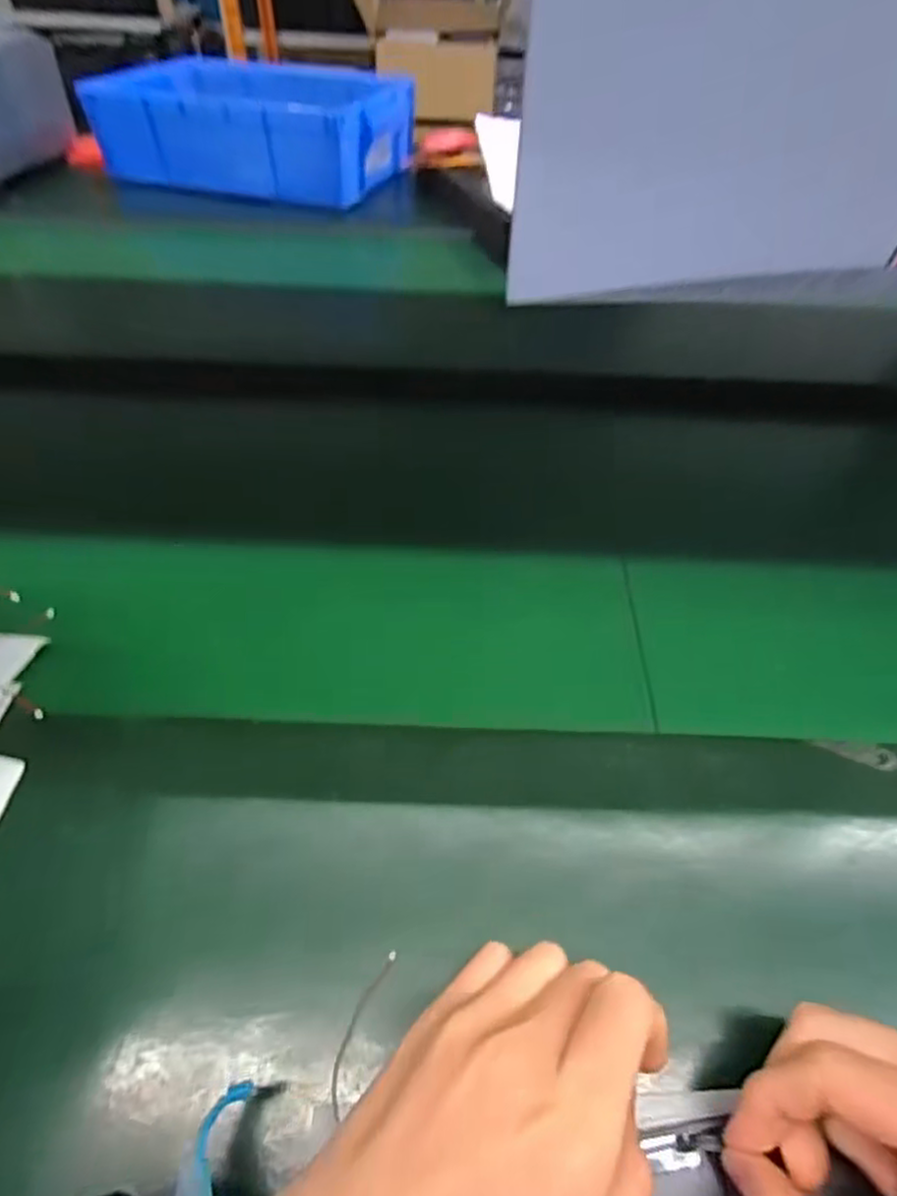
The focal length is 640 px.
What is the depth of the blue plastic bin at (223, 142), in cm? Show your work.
Edges: (82, 109), (414, 139)
True size ~ 44.0 cm
Size in the image = sqrt((414 - 82)**2 + (139 - 109)**2) = 333 px
Depth = focal length * true size / size in the image = 640 * 44.0 / 333 = 84.6 cm
